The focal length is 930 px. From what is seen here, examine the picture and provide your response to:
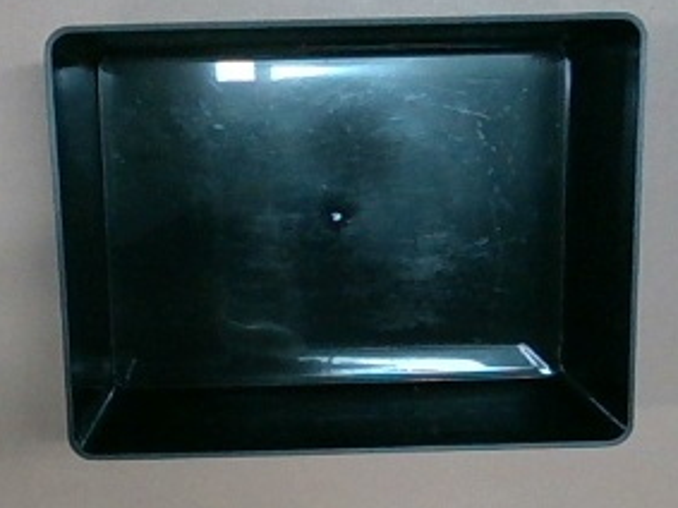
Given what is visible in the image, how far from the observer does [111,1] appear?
579 millimetres

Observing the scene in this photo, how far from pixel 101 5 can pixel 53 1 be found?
31 millimetres

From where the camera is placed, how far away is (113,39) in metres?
0.519

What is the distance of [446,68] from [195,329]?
23.7 centimetres

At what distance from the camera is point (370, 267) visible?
0.620 metres

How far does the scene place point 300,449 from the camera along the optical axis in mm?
532

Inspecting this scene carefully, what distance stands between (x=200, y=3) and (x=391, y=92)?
135 millimetres

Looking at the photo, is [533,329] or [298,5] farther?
[533,329]

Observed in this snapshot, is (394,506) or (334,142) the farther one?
(394,506)

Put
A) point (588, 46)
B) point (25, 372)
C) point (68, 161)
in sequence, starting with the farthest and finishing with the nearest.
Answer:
point (25, 372) > point (588, 46) > point (68, 161)

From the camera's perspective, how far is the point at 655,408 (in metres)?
0.651

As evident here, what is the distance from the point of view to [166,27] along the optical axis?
1.632ft

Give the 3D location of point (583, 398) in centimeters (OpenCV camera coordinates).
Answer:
(15.1, 9.0, 59.1)

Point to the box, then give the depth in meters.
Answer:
(346, 238), 0.615 meters

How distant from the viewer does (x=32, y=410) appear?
2.031 feet

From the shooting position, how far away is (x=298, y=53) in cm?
59.0

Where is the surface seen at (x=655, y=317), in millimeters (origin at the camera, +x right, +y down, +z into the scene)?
(211, 43, 640)

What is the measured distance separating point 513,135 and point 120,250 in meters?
0.268
